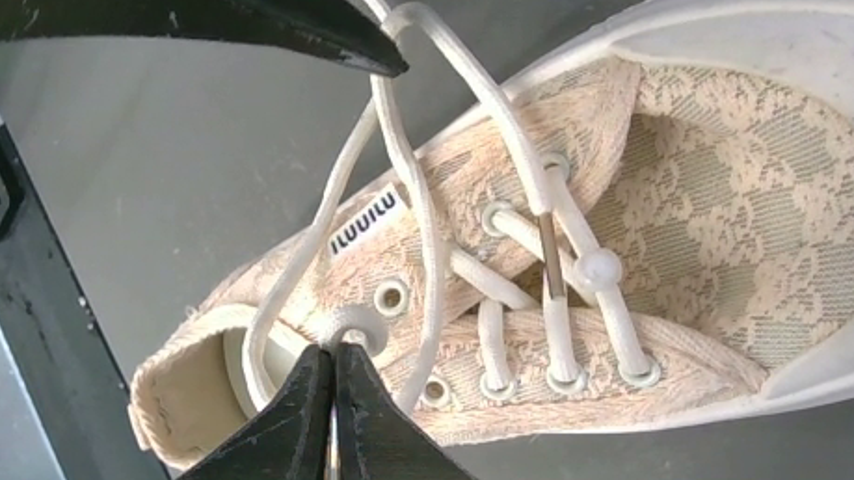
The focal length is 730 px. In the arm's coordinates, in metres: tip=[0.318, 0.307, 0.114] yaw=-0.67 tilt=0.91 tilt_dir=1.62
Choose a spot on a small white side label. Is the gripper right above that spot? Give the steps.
Small white side label: at (384, 209)
Going straight down, the gripper lands at: (417, 325)
Error right in the image: about -0.018 m
Error up in the image: about 0.024 m
Image right, in the arm's axes = (cos(yaw), sin(yaw)) = (cos(-0.67), sin(-0.67)) = (0.784, -0.621)
Image up, in the arm's axes = (-sin(yaw), cos(yaw)) = (0.621, 0.784)
Move = error right * image right + error up * image up = -0.018 * (0.784, -0.621) + 0.024 * (0.621, 0.784) = (0.001, 0.030) m
Goal = tip + move = (0.318, 0.307) + (0.001, 0.030) = (0.319, 0.337) m
Distance to move = sqrt(0.001^2 + 0.030^2) = 0.030 m
Lined up (within 0.02 m)? 0.030 >= 0.02, so no
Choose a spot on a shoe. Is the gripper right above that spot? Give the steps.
Shoe: at (735, 144)
Going straight down, the gripper lands at: (417, 325)
Error right in the image: about 0.058 m
Error up in the image: about 0.045 m
Image right, in the arm's axes = (cos(yaw), sin(yaw)) = (cos(-0.67), sin(-0.67)) = (0.784, -0.621)
Image up, in the arm's axes = (-sin(yaw), cos(yaw)) = (0.621, 0.784)
Move = error right * image right + error up * image up = 0.058 * (0.784, -0.621) + 0.045 * (0.621, 0.784) = (0.073, -0.001) m
Goal = tip + move = (0.318, 0.307) + (0.073, -0.001) = (0.391, 0.306) m
Distance to move = sqrt(0.073^2 + (-0.001)^2) = 0.073 m
Lined up (within 0.02 m)? 0.073 >= 0.02, so no
